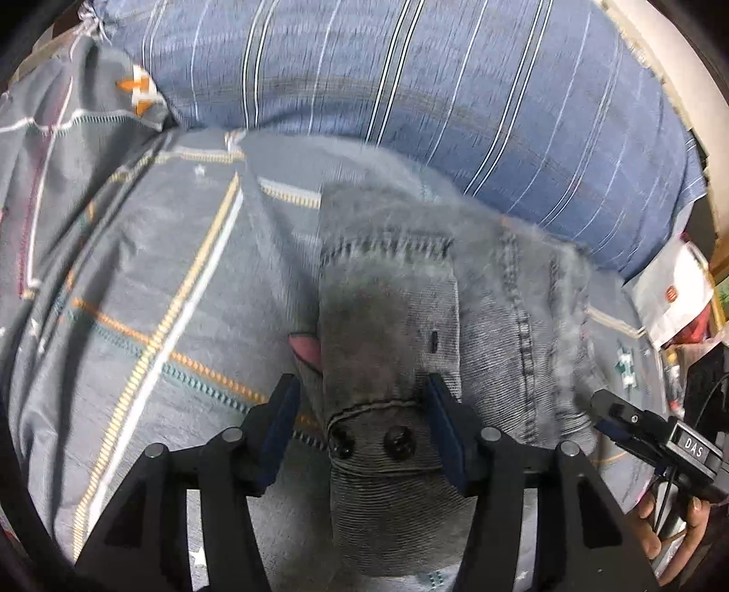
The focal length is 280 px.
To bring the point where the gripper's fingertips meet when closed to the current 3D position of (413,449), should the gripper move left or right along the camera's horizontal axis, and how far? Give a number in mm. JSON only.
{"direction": "right", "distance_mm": 22}

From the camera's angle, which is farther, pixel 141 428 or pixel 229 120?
pixel 229 120

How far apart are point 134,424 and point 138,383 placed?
0.026 m

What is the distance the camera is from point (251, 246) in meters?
0.187

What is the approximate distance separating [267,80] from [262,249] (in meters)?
0.226

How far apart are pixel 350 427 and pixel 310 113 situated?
32.6 cm

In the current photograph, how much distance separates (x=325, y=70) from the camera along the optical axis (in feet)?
0.747

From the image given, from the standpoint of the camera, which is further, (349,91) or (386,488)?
(349,91)

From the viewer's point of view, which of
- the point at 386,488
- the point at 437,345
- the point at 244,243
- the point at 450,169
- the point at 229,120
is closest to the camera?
the point at 386,488

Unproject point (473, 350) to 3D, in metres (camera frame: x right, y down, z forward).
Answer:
(0.056, 0.022, 0.132)

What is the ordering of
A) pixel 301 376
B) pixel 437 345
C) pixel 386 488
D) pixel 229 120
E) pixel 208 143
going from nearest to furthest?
pixel 386 488 → pixel 437 345 → pixel 301 376 → pixel 208 143 → pixel 229 120

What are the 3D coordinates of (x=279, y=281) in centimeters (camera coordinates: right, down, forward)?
(-5.5, -1.6, 18.0)

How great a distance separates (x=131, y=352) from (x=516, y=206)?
48.8 centimetres

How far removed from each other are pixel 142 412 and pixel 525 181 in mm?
490

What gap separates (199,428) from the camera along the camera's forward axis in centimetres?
12.7

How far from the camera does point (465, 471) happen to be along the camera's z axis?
6.2 cm

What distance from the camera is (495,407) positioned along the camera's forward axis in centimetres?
12.1

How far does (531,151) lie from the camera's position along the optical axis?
29.4 cm

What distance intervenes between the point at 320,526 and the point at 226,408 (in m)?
0.087

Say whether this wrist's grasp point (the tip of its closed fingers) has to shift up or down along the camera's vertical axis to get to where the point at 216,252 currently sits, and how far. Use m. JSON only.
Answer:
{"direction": "up", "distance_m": 0.073}

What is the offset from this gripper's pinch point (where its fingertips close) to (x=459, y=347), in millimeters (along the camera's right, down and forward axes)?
(48, -15, 0)

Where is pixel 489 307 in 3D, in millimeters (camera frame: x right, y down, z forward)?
(70, 0, 144)

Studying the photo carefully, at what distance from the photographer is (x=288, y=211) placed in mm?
207

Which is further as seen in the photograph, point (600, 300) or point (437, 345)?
point (600, 300)

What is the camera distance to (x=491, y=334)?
0.452 ft

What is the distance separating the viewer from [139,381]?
126 millimetres

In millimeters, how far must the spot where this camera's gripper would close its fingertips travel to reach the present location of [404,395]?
25
